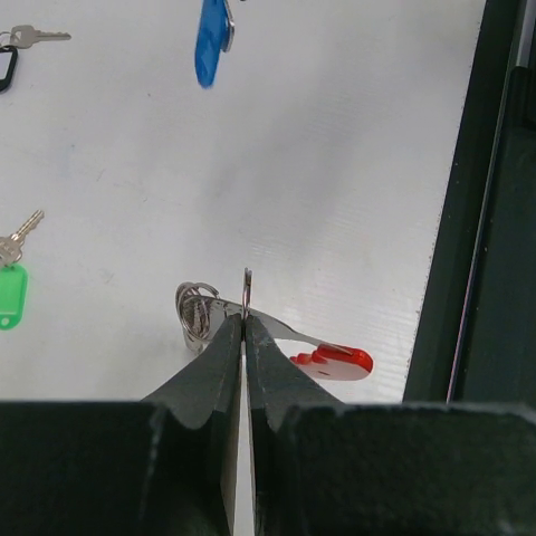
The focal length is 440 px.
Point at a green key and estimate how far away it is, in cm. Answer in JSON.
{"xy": [11, 281], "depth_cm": 31.7}
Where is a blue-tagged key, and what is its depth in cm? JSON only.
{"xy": [214, 38], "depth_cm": 19.2}
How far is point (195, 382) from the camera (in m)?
0.09
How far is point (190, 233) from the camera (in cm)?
33.4
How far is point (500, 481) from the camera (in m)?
0.03
